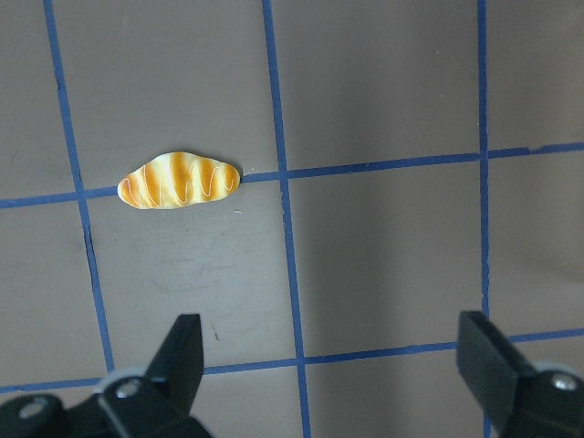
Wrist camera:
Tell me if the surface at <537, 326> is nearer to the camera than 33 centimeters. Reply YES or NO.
NO.

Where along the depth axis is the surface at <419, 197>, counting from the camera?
About 0.510 meters.

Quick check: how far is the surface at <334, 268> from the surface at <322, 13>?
About 0.294 meters.

